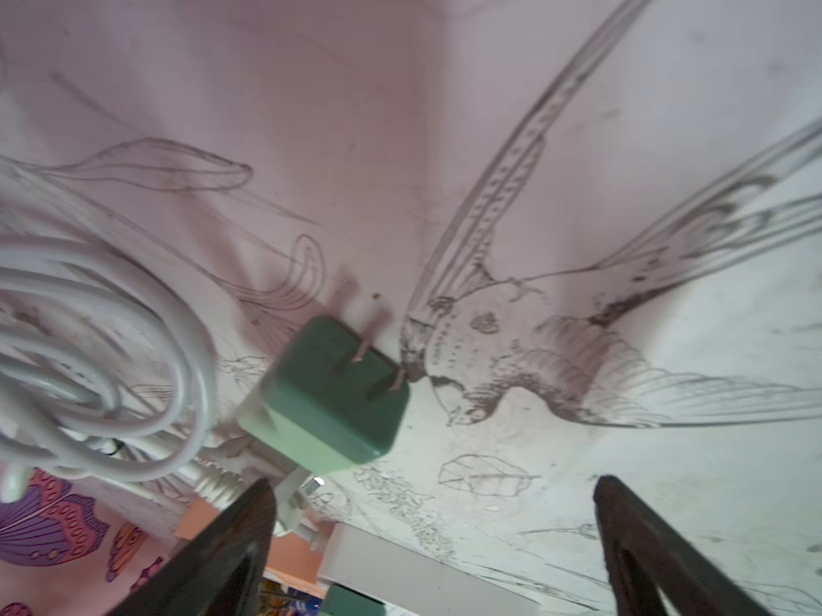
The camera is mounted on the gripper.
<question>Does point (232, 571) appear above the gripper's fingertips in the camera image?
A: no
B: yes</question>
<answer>A</answer>
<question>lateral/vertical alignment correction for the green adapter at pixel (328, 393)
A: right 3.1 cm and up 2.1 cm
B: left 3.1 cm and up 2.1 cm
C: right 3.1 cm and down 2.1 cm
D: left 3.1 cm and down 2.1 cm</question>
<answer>B</answer>
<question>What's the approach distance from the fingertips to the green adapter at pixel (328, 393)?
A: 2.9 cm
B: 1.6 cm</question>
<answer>B</answer>
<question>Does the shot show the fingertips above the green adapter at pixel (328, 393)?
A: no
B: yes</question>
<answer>A</answer>
